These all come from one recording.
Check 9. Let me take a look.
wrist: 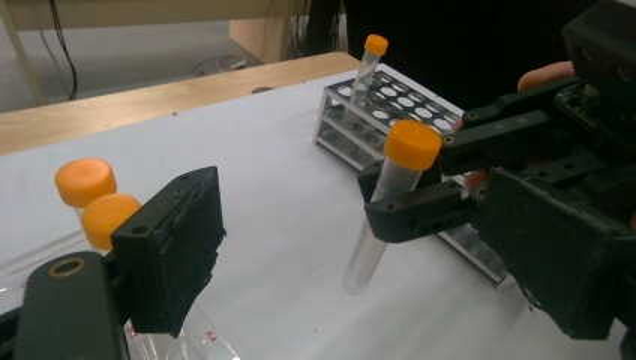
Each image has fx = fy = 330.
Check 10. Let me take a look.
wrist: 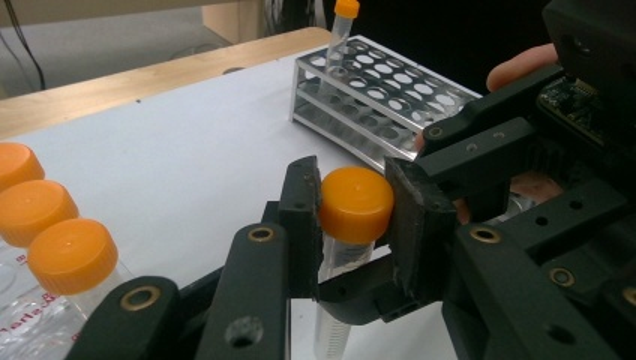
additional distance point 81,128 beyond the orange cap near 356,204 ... 212 millimeters.
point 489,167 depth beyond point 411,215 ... 37 millimeters.
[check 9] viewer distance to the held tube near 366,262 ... 168 millimeters.
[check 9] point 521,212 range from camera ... 82 millimeters.
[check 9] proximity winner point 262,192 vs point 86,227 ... Point 86,227.
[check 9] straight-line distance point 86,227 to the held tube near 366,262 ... 124 millimeters.
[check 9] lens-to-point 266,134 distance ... 384 millimeters.
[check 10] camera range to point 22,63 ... 1519 millimeters.
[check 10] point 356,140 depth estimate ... 319 millimeters.
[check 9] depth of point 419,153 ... 125 millimeters.
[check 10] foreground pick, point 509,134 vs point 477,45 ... Point 509,134.
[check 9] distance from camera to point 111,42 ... 1919 millimeters.
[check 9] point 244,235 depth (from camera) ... 276 millimeters.
